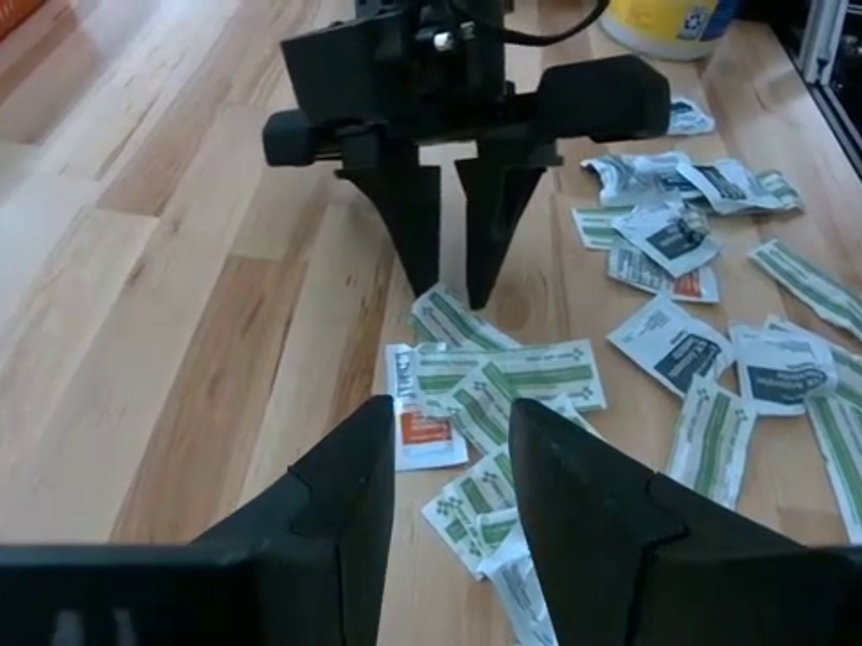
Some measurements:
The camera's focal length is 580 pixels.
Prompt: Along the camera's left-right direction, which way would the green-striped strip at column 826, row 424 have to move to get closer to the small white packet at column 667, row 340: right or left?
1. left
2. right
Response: 1.

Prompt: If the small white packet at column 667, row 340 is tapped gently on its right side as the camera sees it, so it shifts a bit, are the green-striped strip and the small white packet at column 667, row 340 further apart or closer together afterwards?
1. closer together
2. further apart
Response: 2.

